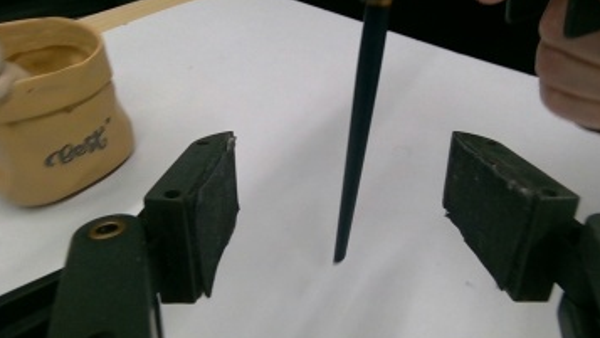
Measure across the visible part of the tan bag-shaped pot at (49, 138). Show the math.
Physical size ≈ 10.2 cm
Edges: (27, 20), (59, 199)
Size in the image = √((59 − 27)² + (199 − 20)²) = 182 px
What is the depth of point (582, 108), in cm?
15.8
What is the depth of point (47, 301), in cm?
6.5
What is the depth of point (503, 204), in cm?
8.2
